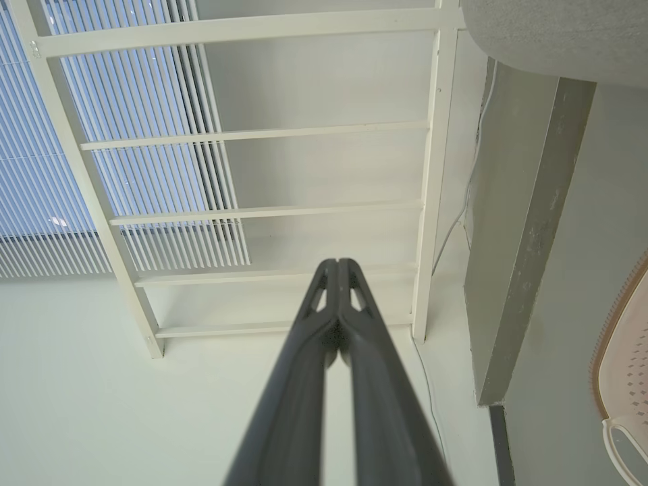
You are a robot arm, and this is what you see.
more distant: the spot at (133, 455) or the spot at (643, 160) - The spot at (133, 455).
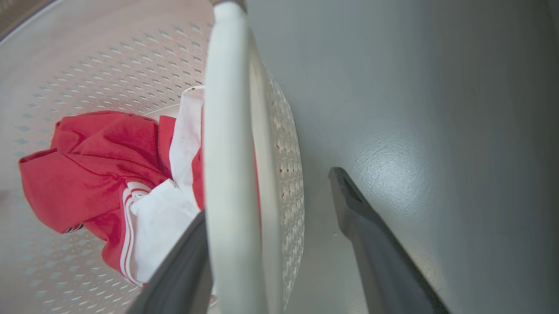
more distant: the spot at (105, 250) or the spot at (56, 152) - The spot at (105, 250).
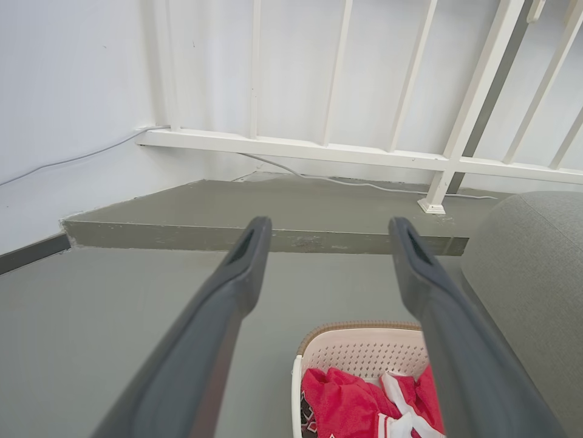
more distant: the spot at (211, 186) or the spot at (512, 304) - The spot at (211, 186).
